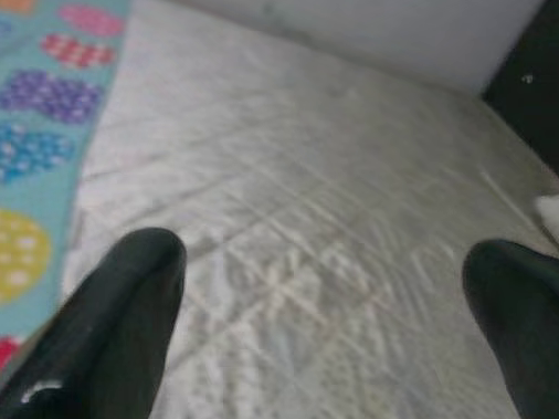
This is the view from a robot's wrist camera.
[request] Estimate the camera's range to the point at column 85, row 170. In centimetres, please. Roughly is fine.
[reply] The depth is 63 cm.
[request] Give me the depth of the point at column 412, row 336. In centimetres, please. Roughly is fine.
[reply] It's 60 cm away.
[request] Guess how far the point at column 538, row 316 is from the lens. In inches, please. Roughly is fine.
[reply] Estimated at 3 in.
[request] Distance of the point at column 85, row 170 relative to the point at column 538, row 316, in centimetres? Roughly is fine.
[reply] Roughly 64 cm in a straight line.
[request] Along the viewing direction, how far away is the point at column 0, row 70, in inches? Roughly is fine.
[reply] Roughly 29 in.
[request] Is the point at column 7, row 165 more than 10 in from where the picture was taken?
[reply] yep
